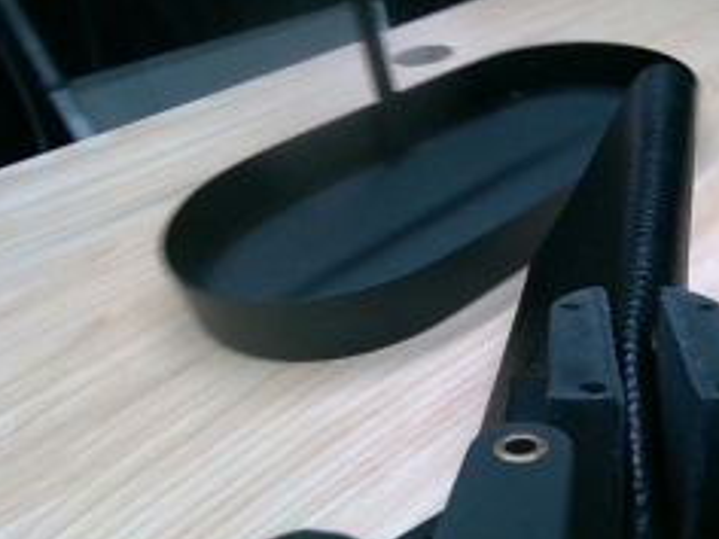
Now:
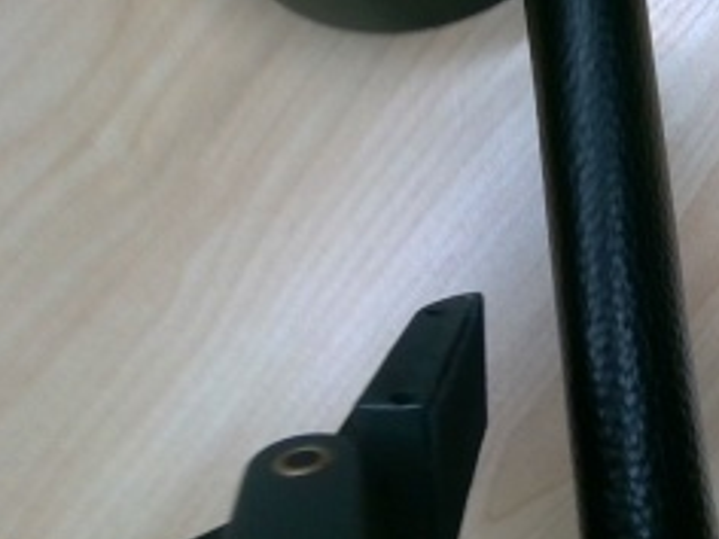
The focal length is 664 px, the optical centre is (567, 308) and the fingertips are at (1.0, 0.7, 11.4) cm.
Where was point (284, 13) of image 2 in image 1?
[211, 344]
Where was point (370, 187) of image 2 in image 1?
[219, 470]
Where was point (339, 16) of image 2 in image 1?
[259, 344]
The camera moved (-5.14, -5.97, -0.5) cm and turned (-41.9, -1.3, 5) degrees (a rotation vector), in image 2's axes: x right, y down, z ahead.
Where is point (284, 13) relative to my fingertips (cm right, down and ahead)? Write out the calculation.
In image 1: (211, 344)
Lens distortion: small
Corrected for the turn = (211, 344) rotated by (41.9, 1.3, -5) degrees = (124, -176)
Shift in y = -176 − 13 = -189 px
Pixels from centre = -176 − 308 = -484 px
Depth = (focal length × move down − pixels from centre × move ahead) ÷ shift = (664 × (-5.97) − (-484) × (-0.5)) ÷ (-189) = (-3964.08 − 242) ÷ (-189) = -4206.08 ÷ (-189) = 22.3 cm
Right of the camera = (x − centre x) × depth ÷ focal length = (284 − 567) × 22.3 ÷ 664 = -9.5 cm
Down from the camera = (y − centre y) × depth ÷ focal length = (13 − 308) × 22.3 ÷ 664 = -9.9 cm
Offset = (right, down, depth) − fingertips = (-9.5, -9.9, 22.3) − (1.0, 0.7, 11.4) = (-10.5, -10.6, 10.9) cm
Between the fingers? no
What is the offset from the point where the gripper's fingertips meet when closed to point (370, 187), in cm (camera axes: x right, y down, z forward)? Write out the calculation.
In image 1: (219, 470)
Lens distortion: small
Corrected for the turn = (219, 470) rotated by (41.9, 1.3, -5) degrees = (204, -12)
Shift in y = -12 − 187 = -199 px
Pixels from centre = -12 − 308 = -320 px
Depth = (focal length × move down − pixels from centre × move ahead) ÷ shift = (664 × (-5.97) − (-320) × (-0.5)) ÷ (-199) = (-3964.08 − 160) ÷ (-199) = -4124.08 ÷ (-199) = 20.7 cm
Right of the camera = (x − centre x) × depth ÷ focal length = (370 − 567) × 20.7 ÷ 664 = -6.1 cm
Down from the camera = (y − centre y) × depth ÷ focal length = (187 − 308) × 20.7 ÷ 664 = -3.8 cm
Offset = (right, down, depth) − fingertips = (-6.1, -3.8, 20.7) − (1.0, 0.7, 11.4) = (-7.1, -4.5, 9.3) cm
Between the fingers? no
